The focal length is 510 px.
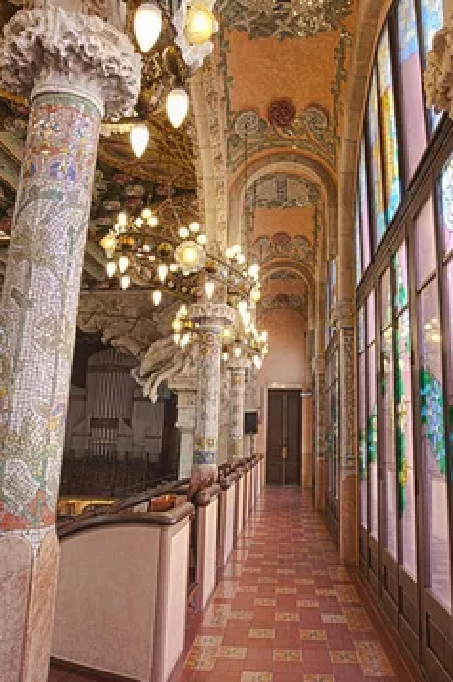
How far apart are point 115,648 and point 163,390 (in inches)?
568

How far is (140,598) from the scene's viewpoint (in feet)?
11.9

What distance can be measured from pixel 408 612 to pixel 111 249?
16.5ft

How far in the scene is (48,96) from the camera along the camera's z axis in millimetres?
2645

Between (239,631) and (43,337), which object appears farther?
(239,631)

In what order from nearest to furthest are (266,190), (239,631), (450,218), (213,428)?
(450,218), (239,631), (213,428), (266,190)

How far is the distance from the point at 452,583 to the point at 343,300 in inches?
196

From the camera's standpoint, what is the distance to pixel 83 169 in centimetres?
264

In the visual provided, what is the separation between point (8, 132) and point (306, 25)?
5.09 m

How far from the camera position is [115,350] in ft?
61.5

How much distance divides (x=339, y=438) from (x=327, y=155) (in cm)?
491

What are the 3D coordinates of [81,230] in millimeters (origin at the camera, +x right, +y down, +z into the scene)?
(-732, -576, 2617)

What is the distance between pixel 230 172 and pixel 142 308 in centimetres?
750

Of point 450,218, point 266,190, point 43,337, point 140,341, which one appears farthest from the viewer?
point 140,341

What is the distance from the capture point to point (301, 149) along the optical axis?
8.97 m

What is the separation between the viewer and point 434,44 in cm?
241

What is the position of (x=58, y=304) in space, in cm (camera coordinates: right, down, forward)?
(-79, -18, 249)

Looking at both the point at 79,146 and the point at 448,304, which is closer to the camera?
the point at 79,146

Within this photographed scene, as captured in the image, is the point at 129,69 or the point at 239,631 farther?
the point at 239,631

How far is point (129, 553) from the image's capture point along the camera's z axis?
3.71 m

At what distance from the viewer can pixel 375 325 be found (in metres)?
6.16

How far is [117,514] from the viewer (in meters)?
3.77

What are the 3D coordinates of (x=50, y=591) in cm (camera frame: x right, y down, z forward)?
(-76, 109, 240)
